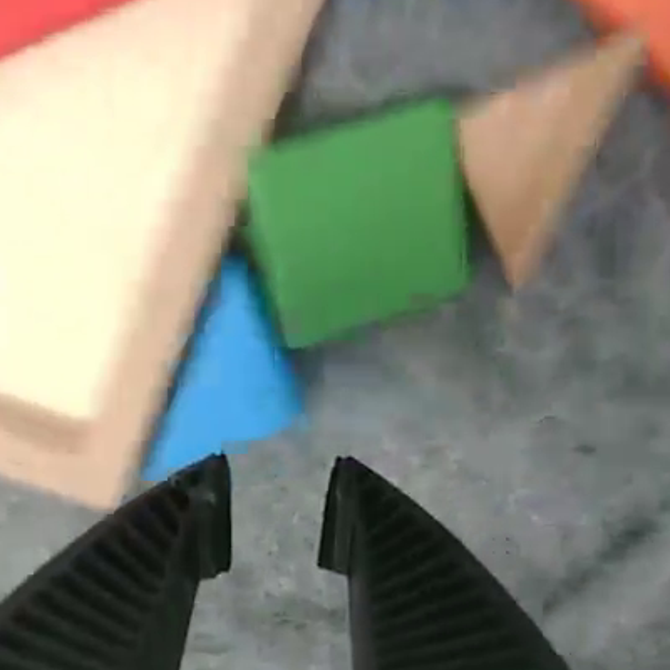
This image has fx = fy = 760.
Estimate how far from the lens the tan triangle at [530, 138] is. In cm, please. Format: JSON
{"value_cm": 12.8}

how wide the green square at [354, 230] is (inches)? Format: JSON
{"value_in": 1.5}

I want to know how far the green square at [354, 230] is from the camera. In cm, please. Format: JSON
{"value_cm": 13.2}

